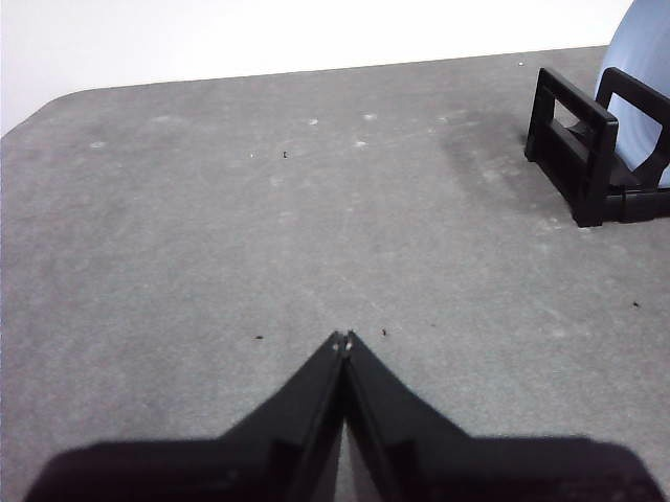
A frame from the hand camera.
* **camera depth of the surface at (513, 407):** 8.9 inches
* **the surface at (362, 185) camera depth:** 15.9 inches
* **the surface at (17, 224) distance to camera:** 15.3 inches
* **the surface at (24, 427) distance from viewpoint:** 9.2 inches
